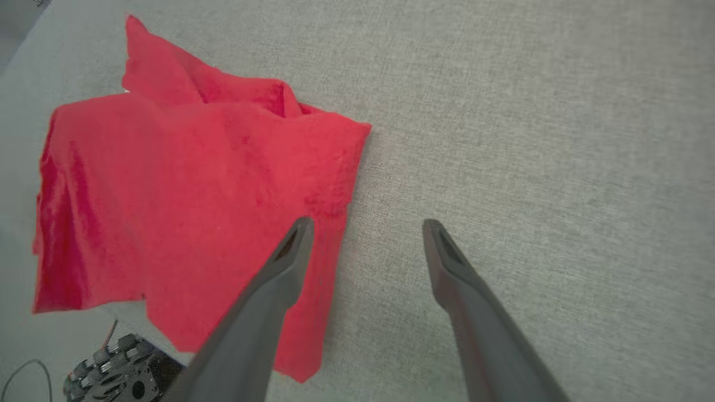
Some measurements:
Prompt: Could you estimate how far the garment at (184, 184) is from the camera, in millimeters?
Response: 148 millimeters

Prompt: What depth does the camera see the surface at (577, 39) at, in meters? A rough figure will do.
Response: 0.15 meters

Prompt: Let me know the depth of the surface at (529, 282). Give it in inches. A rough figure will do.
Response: 5 inches

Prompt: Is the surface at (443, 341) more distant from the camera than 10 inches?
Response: no

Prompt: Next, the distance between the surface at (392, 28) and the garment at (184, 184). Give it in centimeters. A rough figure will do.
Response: 16 centimeters

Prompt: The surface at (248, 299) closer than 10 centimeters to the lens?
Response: yes

